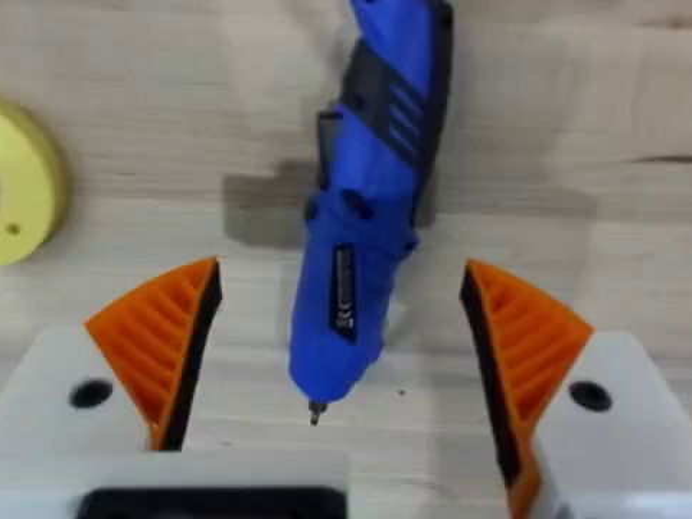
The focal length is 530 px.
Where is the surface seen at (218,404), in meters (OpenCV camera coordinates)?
(-0.082, 0.092, 0.335)

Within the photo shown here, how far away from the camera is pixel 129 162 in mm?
271

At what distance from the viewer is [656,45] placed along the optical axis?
248 millimetres

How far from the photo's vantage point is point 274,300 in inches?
11.94

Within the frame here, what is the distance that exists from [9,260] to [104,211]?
56 millimetres

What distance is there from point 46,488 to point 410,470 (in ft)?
0.908

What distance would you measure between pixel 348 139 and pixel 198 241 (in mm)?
109

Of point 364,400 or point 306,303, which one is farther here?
point 364,400

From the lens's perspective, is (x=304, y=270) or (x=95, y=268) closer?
(x=304, y=270)

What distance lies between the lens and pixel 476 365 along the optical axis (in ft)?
1.046

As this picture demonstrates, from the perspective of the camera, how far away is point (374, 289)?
25.5 centimetres

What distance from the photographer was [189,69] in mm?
253

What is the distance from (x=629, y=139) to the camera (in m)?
0.265

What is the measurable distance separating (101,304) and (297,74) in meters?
0.176

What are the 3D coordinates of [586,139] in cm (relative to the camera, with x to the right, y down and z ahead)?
(11.9, -6.0, 26.5)

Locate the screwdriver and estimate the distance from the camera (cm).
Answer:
(356, 245), 24.4 cm

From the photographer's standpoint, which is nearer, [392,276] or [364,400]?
[392,276]

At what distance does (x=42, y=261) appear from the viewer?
294 mm
